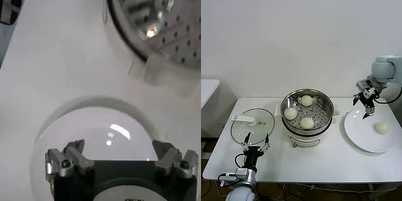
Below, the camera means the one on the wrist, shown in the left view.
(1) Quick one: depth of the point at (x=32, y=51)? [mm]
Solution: 436 mm
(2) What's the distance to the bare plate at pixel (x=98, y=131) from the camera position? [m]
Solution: 0.444 m
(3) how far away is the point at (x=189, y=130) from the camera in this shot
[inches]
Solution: 18.4 in
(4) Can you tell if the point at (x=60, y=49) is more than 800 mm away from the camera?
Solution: No
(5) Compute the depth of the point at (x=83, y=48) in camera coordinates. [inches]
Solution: 17.4 in
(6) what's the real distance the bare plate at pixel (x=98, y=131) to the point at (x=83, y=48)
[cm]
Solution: 20.5 cm
